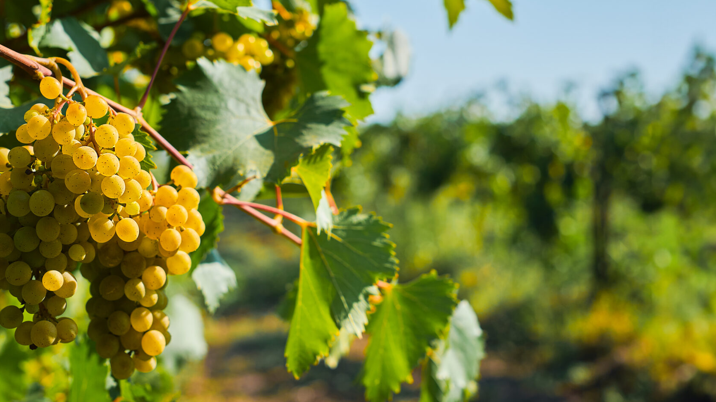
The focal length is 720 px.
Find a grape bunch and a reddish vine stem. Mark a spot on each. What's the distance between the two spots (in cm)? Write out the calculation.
Grape bunch: pixel (78, 217), depth: about 44.1 cm
Reddish vine stem: pixel (160, 60), depth: about 50.7 cm
Gap in the image plane: about 11.0 cm
Depth gap = 50.7 - 44.1 = 6.6 cm
Total distance = sqrt(gap in the image plane^2 + depth gap^2) = sqrt(11.0^2 + 6.6^2) = 12.8 cm
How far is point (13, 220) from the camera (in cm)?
43.1
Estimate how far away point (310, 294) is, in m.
0.584
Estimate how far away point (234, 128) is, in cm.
53.6
